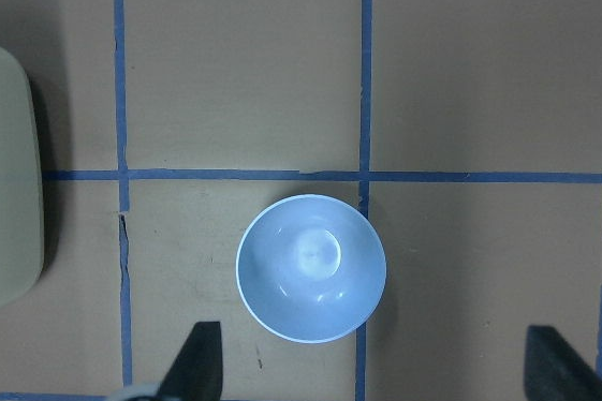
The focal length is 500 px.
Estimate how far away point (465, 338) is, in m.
0.504
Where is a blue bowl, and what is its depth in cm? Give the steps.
Pixel: (310, 264)
Endpoints: (236, 269), (385, 269)
Size in the image = 385 - 236 = 149 px
Physical size ≈ 14.0 cm
Depth = focal length × physical size / size in the image = 500 × 14.0 / 149 = 47.0 cm
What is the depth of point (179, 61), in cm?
49.0
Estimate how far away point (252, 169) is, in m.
0.499
